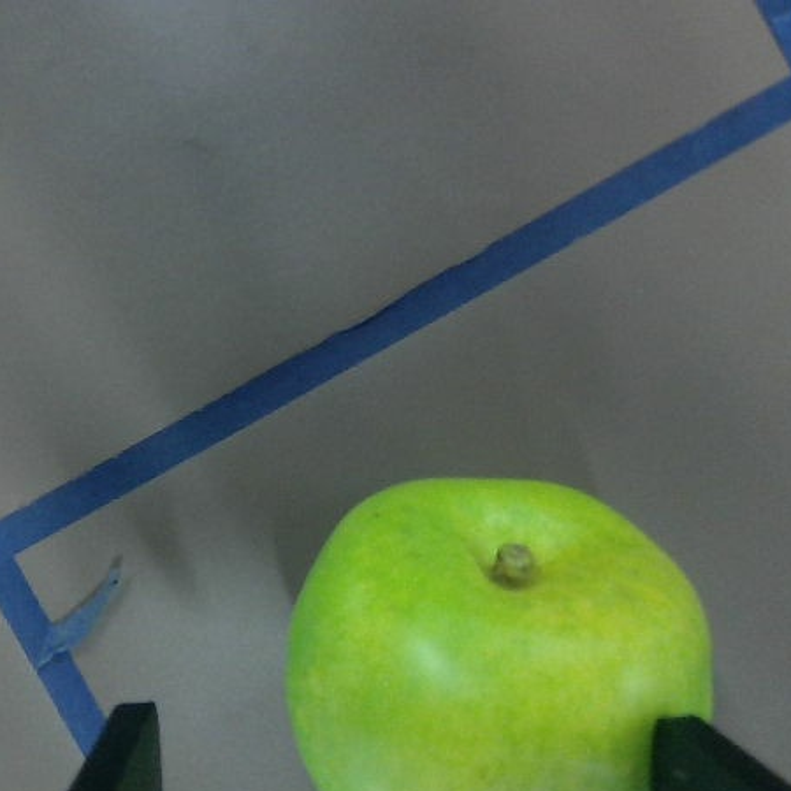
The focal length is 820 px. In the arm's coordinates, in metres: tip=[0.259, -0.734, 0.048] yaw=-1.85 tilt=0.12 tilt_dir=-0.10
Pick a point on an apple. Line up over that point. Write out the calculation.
Apple: pixel (503, 658)
Spot straight below the gripper: (401, 717)
Gap right in the image ≈ 0.017 m
Gap up in the image ≈ 0.016 m
Image right, in the arm's axes = (cos(yaw), sin(yaw)) = (cos(-1.85), sin(-1.85)) = (-0.276, -0.961)
Image up, in the arm's axes = (-sin(yaw), cos(yaw)) = (0.961, -0.276)
Move = gap right × image right + gap up × image up = 0.017 × (-0.276, -0.961) + 0.016 × (0.961, -0.276) = (0.011, -0.021) m
Target = tip + move = (0.259, -0.734) + (0.011, -0.021) = (0.270, -0.755) m
Distance to move = √(0.011² + (-0.021)²) = 0.024 m
Already lined up (within 0.02 m)? 0.024 ≥ 0.02, so no
